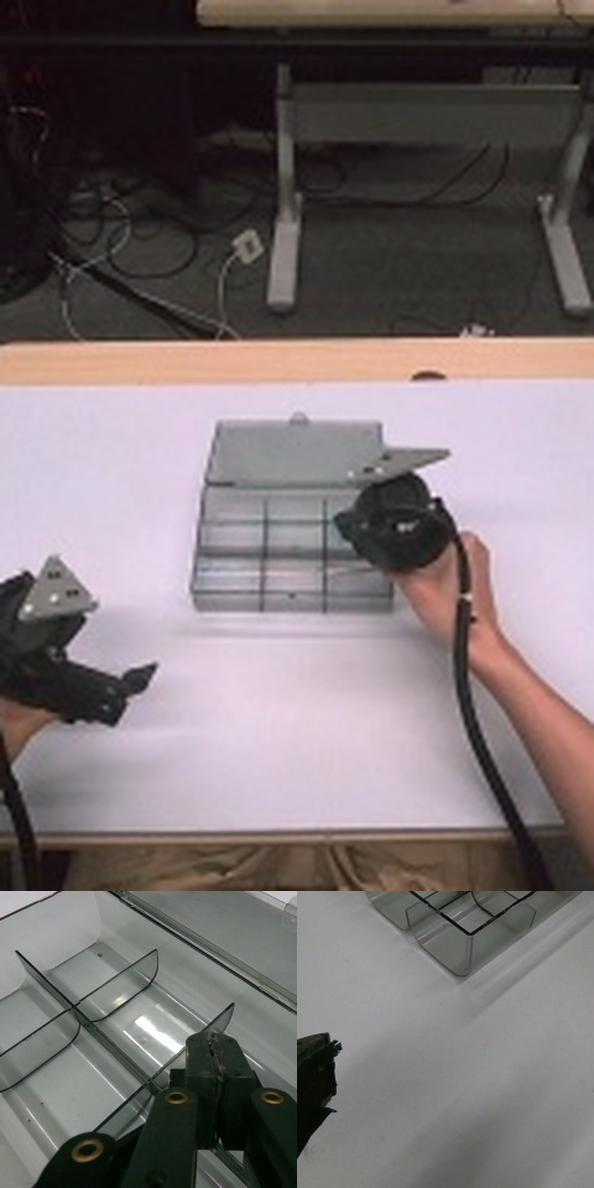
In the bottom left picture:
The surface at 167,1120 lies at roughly 6 cm from the camera.
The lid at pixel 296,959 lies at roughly 18 cm from the camera.
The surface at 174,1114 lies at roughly 6 cm from the camera.
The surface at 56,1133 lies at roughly 14 cm from the camera.
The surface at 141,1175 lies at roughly 5 cm from the camera.
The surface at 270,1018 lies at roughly 16 cm from the camera.
